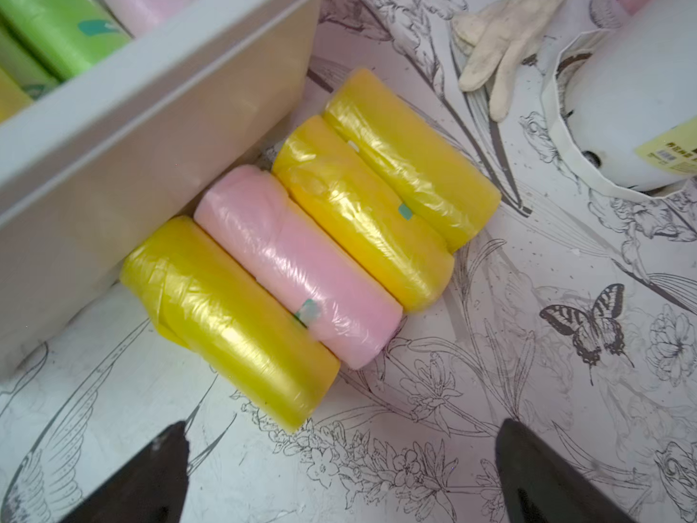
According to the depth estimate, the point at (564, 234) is 286 mm from the camera.
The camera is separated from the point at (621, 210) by 305 mm.
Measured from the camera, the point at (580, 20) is 345 mm away.
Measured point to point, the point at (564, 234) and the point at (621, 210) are 72 mm apart.
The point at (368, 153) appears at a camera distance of 213 mm.
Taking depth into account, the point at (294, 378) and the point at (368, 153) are 138 mm apart.
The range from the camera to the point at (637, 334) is 282 mm.
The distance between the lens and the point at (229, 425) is 201 mm.
